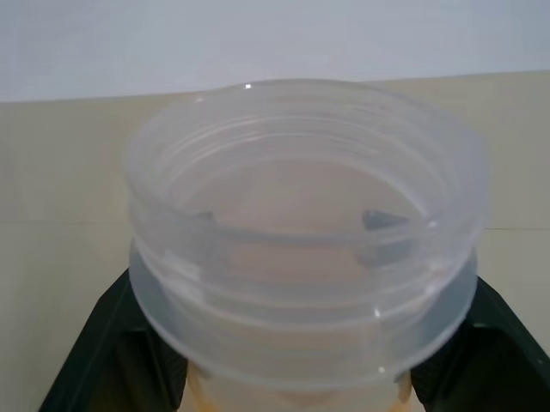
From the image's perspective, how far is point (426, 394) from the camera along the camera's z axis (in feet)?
0.236

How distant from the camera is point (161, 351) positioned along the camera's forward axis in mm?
65

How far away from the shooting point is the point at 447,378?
67mm

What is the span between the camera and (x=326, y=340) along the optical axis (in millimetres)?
69
